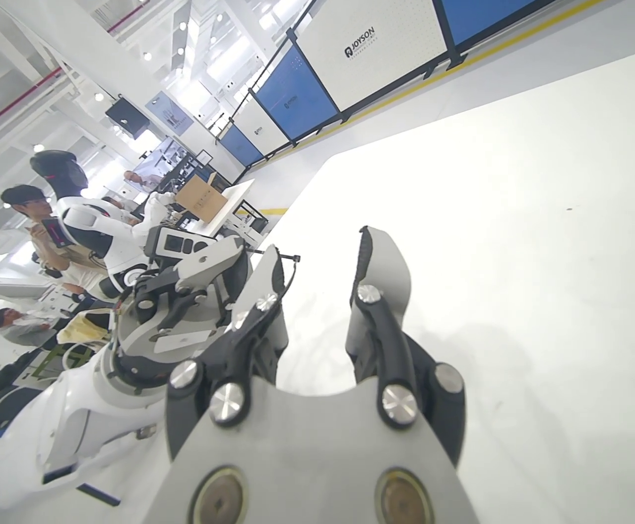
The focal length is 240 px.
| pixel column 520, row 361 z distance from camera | 163 mm. |
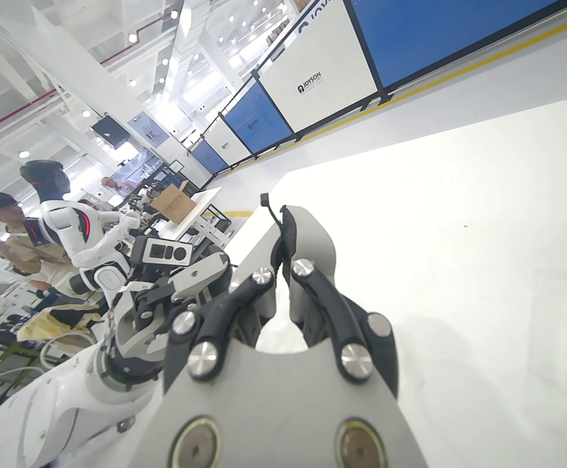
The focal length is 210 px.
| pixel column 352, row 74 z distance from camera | 2101 mm. |
